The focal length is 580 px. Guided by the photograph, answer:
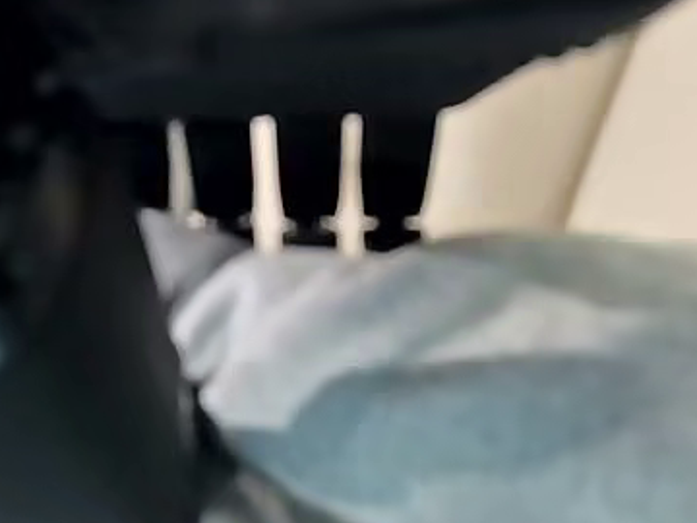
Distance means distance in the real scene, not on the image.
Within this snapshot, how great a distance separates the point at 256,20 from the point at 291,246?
85 mm

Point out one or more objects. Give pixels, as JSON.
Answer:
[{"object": "cushion", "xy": [548, 403]}]

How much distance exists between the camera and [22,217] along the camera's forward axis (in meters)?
0.059

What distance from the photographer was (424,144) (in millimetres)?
124

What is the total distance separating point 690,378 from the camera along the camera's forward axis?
0.104 metres

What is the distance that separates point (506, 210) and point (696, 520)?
1.529 feet

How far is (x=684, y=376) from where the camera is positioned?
0.104m

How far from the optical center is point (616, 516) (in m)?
0.099

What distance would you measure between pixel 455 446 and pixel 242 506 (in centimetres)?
4.1

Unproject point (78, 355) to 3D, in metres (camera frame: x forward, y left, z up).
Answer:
(0.068, 0.032, -0.011)

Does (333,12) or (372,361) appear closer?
(333,12)

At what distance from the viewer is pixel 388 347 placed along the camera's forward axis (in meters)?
0.115

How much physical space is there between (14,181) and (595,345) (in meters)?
0.096

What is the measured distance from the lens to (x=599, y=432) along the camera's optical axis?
0.341ft

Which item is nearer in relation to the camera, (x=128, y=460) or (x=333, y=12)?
(x=333, y=12)

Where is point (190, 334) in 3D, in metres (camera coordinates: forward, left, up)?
(0.131, 0.036, -0.016)

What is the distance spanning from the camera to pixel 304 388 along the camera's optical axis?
0.377 feet
